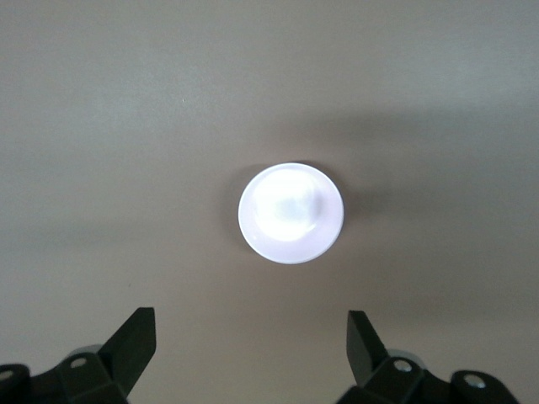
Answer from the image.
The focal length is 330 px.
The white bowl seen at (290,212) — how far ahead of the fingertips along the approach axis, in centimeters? 24.9 centimeters
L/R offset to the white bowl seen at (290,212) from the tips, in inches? right: 1.3 inches
